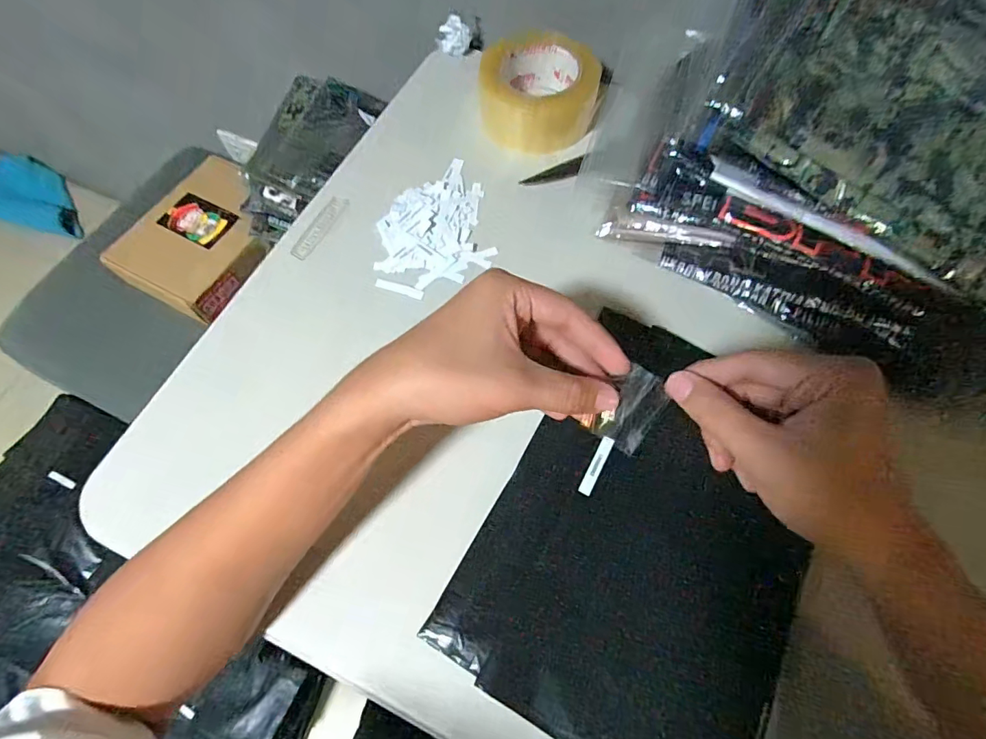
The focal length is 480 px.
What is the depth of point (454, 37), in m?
0.53
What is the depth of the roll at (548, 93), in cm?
48.4
